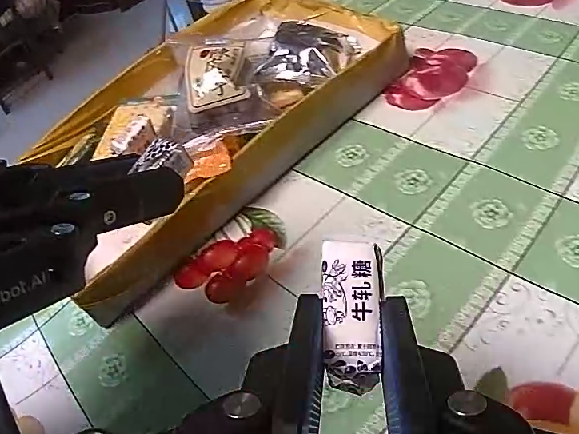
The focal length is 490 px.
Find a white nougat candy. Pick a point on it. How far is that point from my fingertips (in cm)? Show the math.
Where the fingertips would meet: pixel (351, 319), depth ≈ 12.9 cm
White nougat candy: pixel (351, 308), depth ≈ 11.5 cm
Ahead = object depth − fingertip depth = 11.5 − 12.9 = -1.4 cm
Right of the fingertips ≈ 0.0 cm
Down from the fingertips ≈ -0.7 cm
Straight-line distance = √(ahead² + right² + down²) = √((-1.4)² + 0.0² + (-0.7)²) = 1.6 cm
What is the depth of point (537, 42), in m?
0.370
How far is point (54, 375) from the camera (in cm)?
23.3
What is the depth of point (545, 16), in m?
0.399
